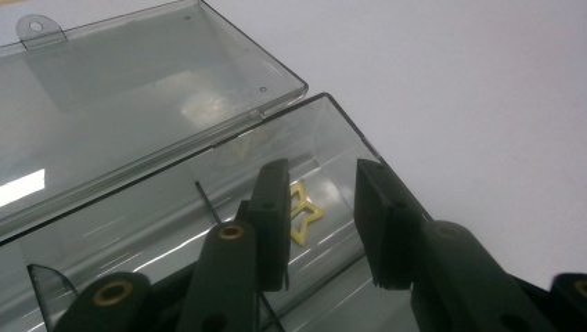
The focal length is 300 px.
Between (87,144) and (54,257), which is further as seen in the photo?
(87,144)

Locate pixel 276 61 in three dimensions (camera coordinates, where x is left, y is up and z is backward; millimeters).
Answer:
(11, 65, -185)

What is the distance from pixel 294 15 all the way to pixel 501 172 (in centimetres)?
16.5

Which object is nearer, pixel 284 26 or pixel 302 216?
pixel 302 216

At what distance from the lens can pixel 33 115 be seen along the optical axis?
147mm

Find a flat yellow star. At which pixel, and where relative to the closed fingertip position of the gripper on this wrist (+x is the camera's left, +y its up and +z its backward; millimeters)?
(305, 213), offset (4, -15, -31)

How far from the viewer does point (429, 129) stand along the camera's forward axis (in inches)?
7.10

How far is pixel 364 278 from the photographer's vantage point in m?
0.136

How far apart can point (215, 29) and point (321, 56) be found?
0.227ft

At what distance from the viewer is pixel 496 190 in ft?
0.553

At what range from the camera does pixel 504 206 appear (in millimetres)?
165

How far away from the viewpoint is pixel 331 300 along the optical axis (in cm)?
13.0

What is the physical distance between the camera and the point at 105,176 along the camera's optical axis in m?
0.138

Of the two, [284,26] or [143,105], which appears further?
[284,26]

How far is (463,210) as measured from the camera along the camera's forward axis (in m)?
0.160

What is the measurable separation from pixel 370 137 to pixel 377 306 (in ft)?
0.288

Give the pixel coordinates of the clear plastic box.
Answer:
(139, 228)

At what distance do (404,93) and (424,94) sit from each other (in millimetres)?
14

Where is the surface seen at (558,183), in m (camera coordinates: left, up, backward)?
(-0.158, -0.010, -0.177)
